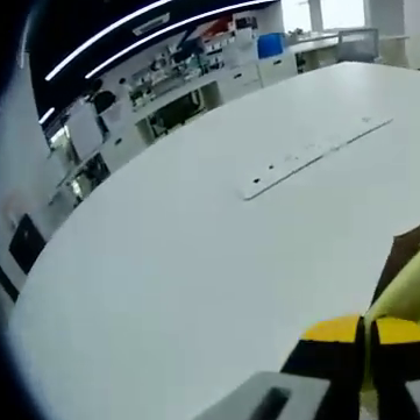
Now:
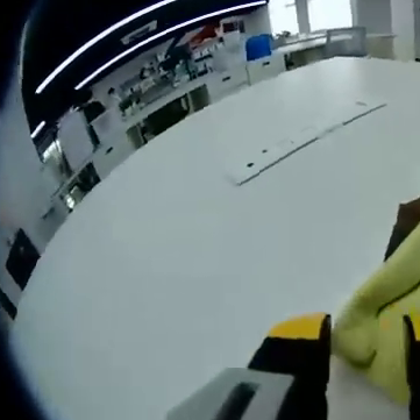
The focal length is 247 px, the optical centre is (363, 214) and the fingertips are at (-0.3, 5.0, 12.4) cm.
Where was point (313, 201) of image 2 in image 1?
[315, 226]
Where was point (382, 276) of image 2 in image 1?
[382, 305]
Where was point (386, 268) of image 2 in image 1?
[385, 298]
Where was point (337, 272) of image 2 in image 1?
[332, 301]
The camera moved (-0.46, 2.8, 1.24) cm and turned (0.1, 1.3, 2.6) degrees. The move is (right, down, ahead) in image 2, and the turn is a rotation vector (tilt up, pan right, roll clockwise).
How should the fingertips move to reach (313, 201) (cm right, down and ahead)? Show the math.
Same point in image 1: (315, 226)
Lens distortion: small
With the camera's turn undone = (315, 226) rotated by (-0.1, -1.3, -2.6) degrees = (310, 229)
Shift in y = 229 - 201 = 28 px
Pixels from centre = 229 - 214 = 15 px
Depth = (focal length * move down - pixels from centre * move ahead) / shift = (247 * 2.8 - 15 * 1.24) / 28 = (691.6 - 18.6) / 28 = 673 / 28 = 24.0 cm
Right of the camera = (x - centre x) * depth / focal length = (313 - 363) * 24.0 / 247 = -4.9 cm
Down from the camera = (y - centre y) * depth / focal length = (201 - 214) * 24.0 / 247 = -1.3 cm
From the fingertips = (right, down, depth) - fingertips = (-4.9, -1.3, 24.0) - (-0.3, 5.0, 12.4) = (-4.6, -6.3, 11.6) cm
Between the fingers? no
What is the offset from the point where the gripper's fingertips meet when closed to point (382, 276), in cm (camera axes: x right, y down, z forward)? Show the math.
Same point in image 1: (382, 305)
Lens distortion: too large to triangulate
Estimated depth ~ 14.8 cm
Right of the camera = (x - centre x) * depth / focal length = (382 - 363) * 14.8 / 247 = 1.1 cm
Down from the camera = (y - centre y) * depth / focal length = (276 - 214) * 14.8 / 247 = 3.7 cm
From the fingertips = (right, down, depth) - fingertips = (1.1, 3.7, 14.8) - (-0.3, 5.0, 12.4) = (1.4, -1.3, 2.4) cm
Between the fingers? no
